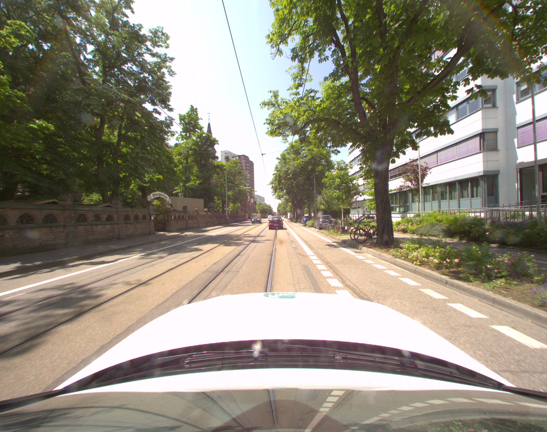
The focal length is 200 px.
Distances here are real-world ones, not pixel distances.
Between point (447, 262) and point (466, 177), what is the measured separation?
49.9 ft

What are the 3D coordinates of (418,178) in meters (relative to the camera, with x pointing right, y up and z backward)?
(11.69, 2.94, -16.94)

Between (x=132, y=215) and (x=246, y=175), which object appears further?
(x=246, y=175)

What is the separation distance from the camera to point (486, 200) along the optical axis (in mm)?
14969

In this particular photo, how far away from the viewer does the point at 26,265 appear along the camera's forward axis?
296 inches

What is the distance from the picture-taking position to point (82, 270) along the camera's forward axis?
6.77 m

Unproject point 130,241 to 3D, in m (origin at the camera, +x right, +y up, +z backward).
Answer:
(-10.33, -1.83, -14.40)

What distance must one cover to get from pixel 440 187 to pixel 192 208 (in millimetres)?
32136

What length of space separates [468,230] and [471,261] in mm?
7064

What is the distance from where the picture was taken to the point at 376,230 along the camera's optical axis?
914 cm

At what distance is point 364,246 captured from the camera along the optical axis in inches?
357

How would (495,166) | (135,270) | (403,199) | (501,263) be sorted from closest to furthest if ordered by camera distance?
1. (501,263)
2. (135,270)
3. (495,166)
4. (403,199)

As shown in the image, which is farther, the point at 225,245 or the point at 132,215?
the point at 132,215

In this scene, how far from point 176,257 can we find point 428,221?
14.2 m

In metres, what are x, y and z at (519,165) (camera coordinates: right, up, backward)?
(16.47, 3.33, -13.95)

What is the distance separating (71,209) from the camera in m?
11.2

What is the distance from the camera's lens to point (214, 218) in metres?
36.0

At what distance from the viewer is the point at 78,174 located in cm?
1586

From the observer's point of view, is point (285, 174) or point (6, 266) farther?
point (285, 174)

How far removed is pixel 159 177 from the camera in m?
22.5

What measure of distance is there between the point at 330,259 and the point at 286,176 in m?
23.6

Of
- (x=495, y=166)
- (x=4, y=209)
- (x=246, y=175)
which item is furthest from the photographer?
(x=246, y=175)

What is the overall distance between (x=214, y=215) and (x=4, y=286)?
31152mm
